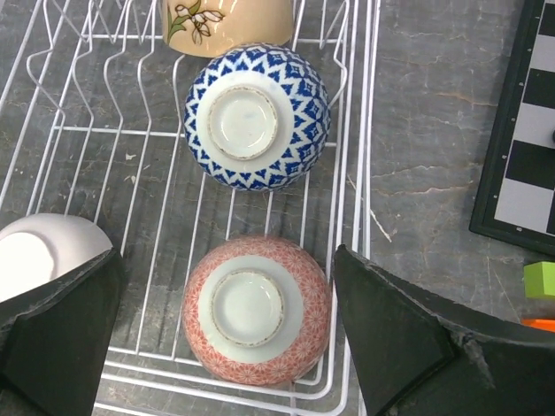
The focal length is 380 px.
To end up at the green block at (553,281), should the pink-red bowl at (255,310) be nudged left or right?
Right.
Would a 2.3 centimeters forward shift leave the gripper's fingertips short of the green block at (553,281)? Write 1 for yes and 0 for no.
1
